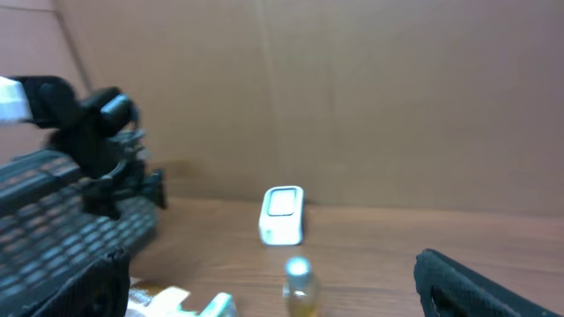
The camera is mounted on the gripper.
| wrist frame vert delta from the tool axis to the bottle | Down: 21 cm. |
| approach-axis distance from the jaw tips to the bottle | 18 cm. |
